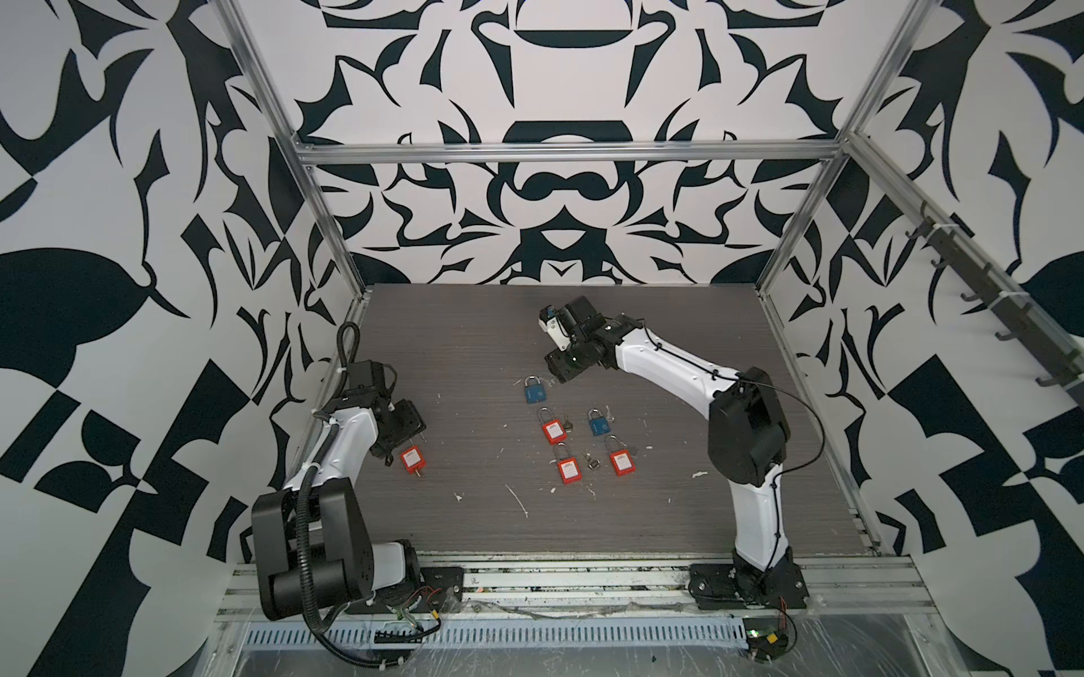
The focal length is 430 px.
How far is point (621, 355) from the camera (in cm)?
66.1
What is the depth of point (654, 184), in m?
1.054
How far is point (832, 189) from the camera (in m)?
1.013
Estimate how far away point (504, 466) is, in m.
0.906
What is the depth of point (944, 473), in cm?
71.9
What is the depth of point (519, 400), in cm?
102.3
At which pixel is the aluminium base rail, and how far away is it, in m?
(757, 588), 0.654 m
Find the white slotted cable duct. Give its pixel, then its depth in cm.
(699, 633), 71.7 cm
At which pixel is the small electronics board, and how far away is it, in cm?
(765, 634), 72.2 cm
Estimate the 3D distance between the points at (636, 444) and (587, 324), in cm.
34.7
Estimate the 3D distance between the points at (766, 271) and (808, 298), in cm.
17.3
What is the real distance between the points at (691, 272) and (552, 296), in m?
0.415
